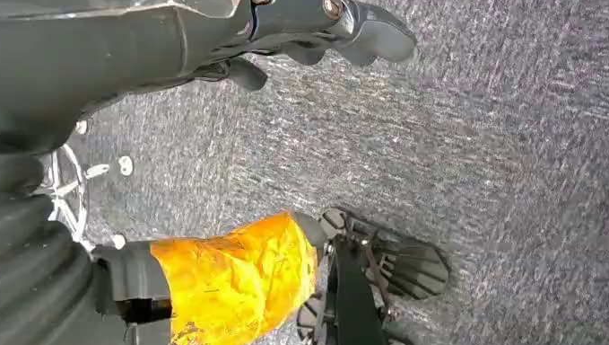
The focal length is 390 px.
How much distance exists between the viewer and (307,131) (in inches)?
30.31

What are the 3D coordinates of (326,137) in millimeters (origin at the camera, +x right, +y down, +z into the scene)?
(42, -67, 752)

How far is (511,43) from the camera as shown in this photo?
581 millimetres

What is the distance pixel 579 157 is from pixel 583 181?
3.7 cm

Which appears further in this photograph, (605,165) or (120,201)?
(120,201)

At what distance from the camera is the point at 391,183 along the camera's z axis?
699 mm

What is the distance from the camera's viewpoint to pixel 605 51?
1.725 ft

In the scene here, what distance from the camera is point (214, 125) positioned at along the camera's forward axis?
2.888ft

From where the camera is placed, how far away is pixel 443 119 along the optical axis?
0.643m

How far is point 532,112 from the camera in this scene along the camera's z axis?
0.578 metres

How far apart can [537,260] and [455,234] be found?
0.130 meters

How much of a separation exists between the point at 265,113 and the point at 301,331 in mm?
466

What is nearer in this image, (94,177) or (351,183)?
(351,183)

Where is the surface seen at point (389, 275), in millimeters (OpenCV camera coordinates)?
(156, 188, 703)

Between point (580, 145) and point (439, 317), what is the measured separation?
37.0cm

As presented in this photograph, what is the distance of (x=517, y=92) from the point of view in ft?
1.918

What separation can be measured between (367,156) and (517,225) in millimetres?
275

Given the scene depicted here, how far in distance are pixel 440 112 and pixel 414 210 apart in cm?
17.7

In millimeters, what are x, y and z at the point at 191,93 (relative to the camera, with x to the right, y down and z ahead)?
(-261, -182, 903)

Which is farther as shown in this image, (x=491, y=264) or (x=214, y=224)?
(x=214, y=224)

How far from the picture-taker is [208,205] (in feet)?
3.009
